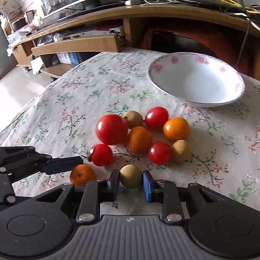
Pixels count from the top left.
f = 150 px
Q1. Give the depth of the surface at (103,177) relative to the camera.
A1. Roughly 17.7 cm from the viewpoint.

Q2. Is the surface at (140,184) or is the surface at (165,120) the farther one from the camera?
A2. The surface at (165,120) is the farther one.

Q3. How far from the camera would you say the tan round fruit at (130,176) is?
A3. Somewhere near 12.8 cm.

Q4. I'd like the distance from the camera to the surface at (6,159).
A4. The surface at (6,159) sits about 11.4 cm away.

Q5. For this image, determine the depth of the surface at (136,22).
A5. 37.9 cm, roughly.

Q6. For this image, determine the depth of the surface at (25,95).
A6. The surface at (25,95) sits about 121.5 cm away.

